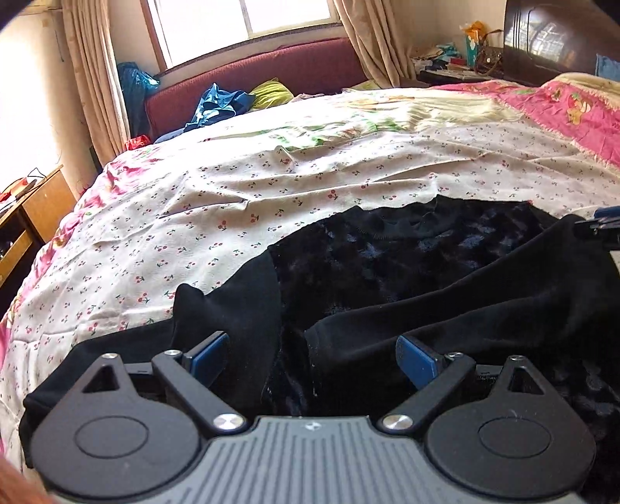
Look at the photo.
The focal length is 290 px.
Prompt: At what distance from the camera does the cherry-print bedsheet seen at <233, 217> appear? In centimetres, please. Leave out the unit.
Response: 39

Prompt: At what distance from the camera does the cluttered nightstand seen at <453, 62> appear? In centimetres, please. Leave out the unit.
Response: 124

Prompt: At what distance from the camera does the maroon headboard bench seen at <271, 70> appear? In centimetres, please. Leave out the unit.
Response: 164

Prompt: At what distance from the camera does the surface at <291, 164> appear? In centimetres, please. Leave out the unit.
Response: 50

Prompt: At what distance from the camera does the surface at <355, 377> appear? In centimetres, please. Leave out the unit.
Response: 18

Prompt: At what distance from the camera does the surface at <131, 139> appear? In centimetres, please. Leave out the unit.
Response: 163

